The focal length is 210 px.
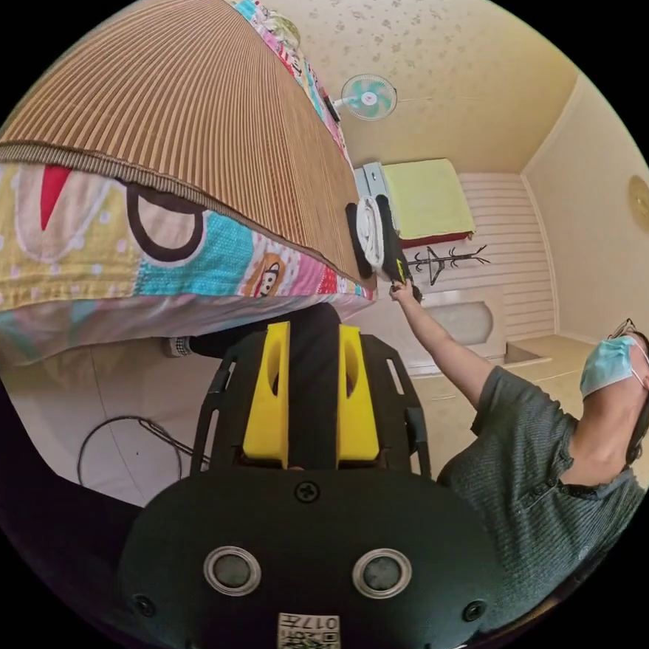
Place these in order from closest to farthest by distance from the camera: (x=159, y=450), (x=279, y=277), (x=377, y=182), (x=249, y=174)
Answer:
(x=249, y=174) → (x=279, y=277) → (x=159, y=450) → (x=377, y=182)

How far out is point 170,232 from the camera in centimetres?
13.2

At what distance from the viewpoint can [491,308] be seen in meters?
2.155

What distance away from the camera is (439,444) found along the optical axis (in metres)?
0.793

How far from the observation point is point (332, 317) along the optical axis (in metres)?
0.514

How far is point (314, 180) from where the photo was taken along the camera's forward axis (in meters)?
0.475

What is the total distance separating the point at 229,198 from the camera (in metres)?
0.187

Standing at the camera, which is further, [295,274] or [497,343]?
[497,343]

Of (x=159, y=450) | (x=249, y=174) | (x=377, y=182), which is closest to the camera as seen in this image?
(x=249, y=174)

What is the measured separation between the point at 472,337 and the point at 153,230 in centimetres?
297.5

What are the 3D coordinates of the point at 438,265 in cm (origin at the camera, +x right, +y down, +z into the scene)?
(138.6, -71.6, 224.5)

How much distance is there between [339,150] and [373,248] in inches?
26.71

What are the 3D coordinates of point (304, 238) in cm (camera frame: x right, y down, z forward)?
(-3.6, -15.7, 36.0)

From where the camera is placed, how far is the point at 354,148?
1.729 meters

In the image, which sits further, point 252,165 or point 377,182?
point 377,182

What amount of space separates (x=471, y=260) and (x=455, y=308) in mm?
650

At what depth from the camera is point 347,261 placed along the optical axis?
2.319 feet

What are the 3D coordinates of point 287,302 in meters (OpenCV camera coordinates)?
(-0.070, -0.042, 0.386)

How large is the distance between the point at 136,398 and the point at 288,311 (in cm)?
64.4

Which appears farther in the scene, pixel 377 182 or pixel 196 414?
pixel 377 182

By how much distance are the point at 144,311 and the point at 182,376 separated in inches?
28.14

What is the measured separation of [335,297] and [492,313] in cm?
262.1

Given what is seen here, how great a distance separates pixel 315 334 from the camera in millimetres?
452
